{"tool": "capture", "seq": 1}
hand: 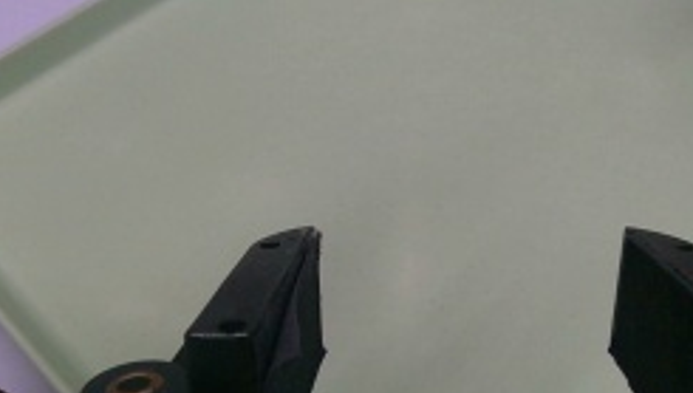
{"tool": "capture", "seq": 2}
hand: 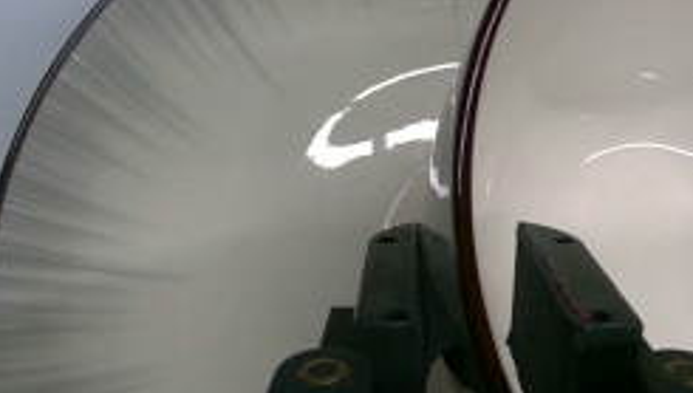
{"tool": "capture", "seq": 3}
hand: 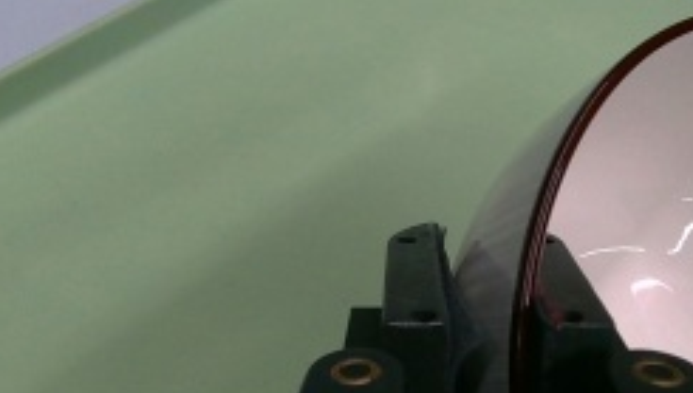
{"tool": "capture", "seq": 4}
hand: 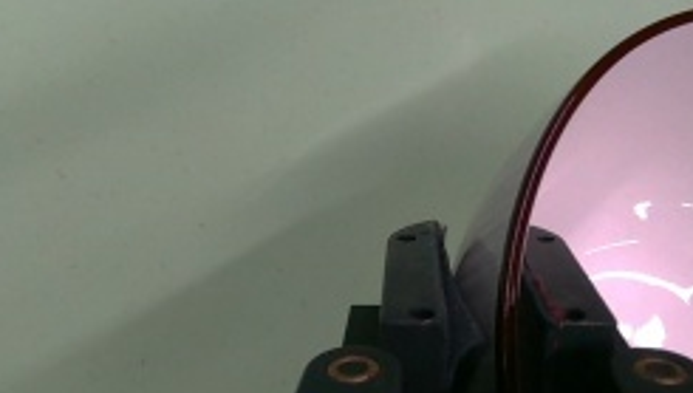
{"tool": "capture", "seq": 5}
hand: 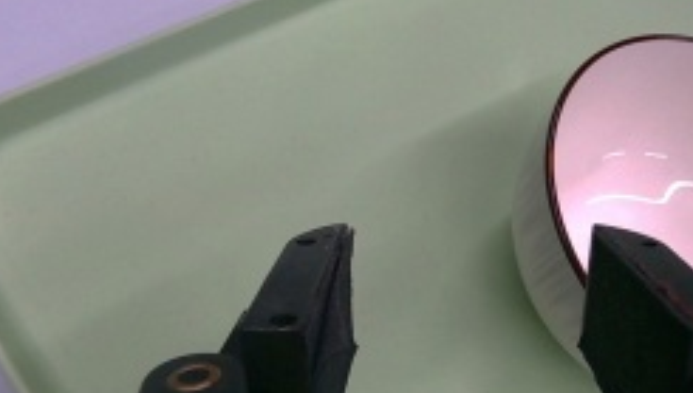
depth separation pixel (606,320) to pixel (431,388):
10 centimeters
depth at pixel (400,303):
20 centimeters
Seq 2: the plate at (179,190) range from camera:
13 centimeters
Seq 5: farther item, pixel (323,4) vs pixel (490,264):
Pixel (323,4)
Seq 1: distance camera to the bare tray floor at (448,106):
24 centimeters
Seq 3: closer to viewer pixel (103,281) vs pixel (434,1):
Pixel (103,281)
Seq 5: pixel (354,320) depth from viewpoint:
20 centimeters
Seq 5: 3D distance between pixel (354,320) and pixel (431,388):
3 centimeters
